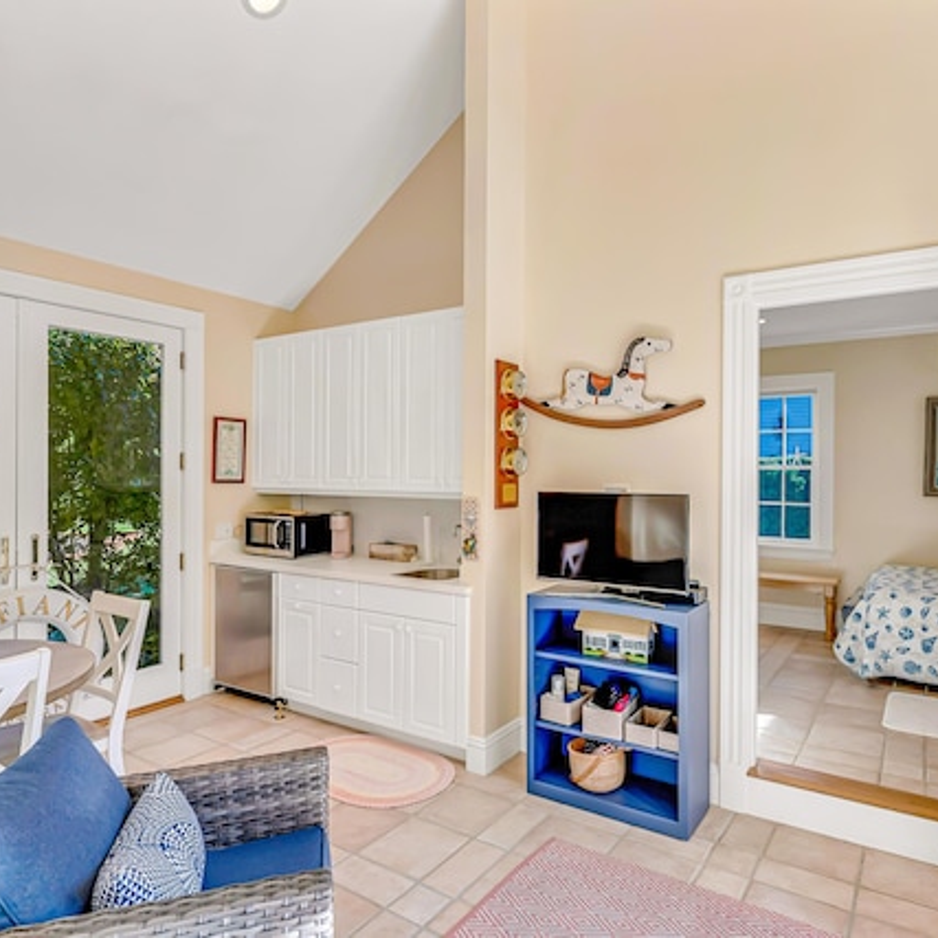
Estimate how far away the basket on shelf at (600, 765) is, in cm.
282.4
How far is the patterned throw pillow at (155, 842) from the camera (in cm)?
139.9
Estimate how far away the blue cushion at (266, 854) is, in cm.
164.6
